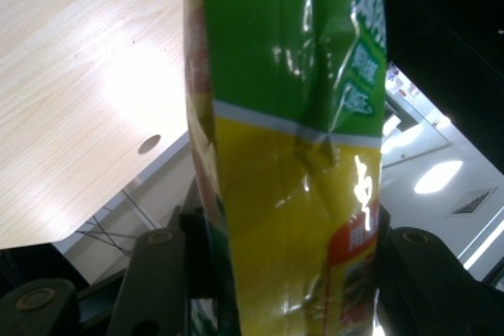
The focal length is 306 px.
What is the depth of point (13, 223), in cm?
43.7
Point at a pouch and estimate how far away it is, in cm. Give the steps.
Location: (288, 174)
Edges: (196, 167), (379, 167)
Size in the image = 379 - 196 = 183 px
Real size ≈ 3.9 cm
Depth = focal length · real size / size in the image = 306 · 3.9 / 183 = 6.5 cm
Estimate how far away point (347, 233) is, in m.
0.065
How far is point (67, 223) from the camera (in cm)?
59.4
